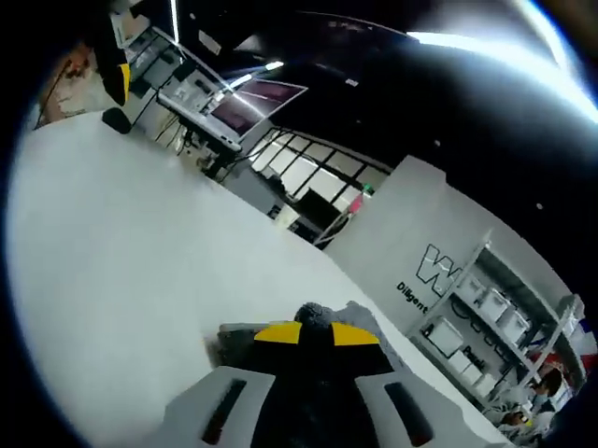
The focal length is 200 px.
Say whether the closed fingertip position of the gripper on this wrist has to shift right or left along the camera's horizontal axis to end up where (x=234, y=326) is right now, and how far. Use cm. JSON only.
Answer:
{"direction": "left", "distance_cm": 7.1}

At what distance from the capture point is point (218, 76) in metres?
3.887

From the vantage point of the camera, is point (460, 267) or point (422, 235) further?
point (422, 235)

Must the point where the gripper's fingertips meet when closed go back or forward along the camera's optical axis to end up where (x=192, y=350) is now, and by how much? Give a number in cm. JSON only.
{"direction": "back", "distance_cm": 2.0}

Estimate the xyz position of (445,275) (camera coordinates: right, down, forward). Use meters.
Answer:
(1.688, 0.526, 2.019)

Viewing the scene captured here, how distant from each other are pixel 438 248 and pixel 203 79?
6887 millimetres

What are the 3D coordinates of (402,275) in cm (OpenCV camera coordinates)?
(119.6, 54.7, 233.8)

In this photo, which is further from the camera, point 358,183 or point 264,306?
point 358,183

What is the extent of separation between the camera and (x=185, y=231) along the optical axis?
23.1 cm

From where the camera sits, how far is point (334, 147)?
455.5cm

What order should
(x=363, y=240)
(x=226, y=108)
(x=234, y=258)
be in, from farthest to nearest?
(x=363, y=240)
(x=226, y=108)
(x=234, y=258)

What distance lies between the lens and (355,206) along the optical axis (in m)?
2.682

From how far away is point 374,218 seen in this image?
271.8cm

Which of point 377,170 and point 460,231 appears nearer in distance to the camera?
point 460,231

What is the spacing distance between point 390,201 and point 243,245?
2.683 m

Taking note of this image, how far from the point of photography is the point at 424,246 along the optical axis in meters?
2.295

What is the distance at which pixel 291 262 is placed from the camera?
0.494 metres

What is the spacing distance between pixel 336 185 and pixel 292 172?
1.541m

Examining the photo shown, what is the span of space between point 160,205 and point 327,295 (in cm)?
41.4

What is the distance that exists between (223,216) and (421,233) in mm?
2586

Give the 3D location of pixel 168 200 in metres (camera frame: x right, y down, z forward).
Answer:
(-0.225, -0.053, 0.253)

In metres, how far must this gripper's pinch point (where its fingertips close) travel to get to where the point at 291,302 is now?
0.194

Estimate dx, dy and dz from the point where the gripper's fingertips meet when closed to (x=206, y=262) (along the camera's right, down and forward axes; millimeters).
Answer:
(-139, -19, 93)

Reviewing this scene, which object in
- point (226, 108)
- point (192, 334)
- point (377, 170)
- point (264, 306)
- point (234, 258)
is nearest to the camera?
point (192, 334)

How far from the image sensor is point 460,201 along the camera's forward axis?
2175mm

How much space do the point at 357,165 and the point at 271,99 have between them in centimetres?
390.6

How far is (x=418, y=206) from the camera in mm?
2466
